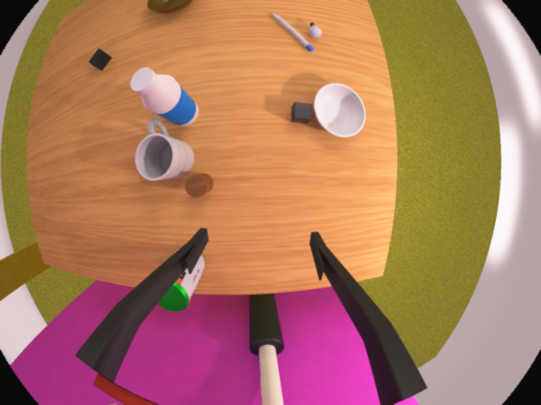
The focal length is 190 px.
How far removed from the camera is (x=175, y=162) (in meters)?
0.234

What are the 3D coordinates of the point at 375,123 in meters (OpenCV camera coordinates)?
(0.218, -0.164, 0.332)

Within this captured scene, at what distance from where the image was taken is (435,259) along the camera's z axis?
1582mm

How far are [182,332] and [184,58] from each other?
0.711 m

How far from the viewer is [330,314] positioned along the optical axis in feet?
1.779

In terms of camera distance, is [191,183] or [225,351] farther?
[225,351]

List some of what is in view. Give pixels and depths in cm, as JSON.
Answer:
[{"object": "bulb", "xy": [314, 30], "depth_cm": 26.3}, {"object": "can", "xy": [183, 289], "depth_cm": 23.1}, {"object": "cylinder", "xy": [199, 185], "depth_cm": 27.3}, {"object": "bowl", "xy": [339, 110], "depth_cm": 31.8}, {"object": "bottle", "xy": [165, 97], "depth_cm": 18.4}, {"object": "mug", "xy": [161, 154], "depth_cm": 29.6}]

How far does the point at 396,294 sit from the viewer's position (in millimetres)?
1587

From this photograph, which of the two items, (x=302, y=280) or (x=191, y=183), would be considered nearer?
(x=191, y=183)

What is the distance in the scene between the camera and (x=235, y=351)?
0.403 metres

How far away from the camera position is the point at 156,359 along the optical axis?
1.060 ft

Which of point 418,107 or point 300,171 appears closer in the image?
point 300,171

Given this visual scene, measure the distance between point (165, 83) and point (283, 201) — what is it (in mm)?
265

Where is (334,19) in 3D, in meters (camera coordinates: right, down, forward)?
(0.147, -0.421, 0.279)

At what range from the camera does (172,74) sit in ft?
0.913

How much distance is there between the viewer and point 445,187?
1423 millimetres

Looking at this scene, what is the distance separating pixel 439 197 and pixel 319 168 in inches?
77.93

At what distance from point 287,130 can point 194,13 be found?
1.173 feet
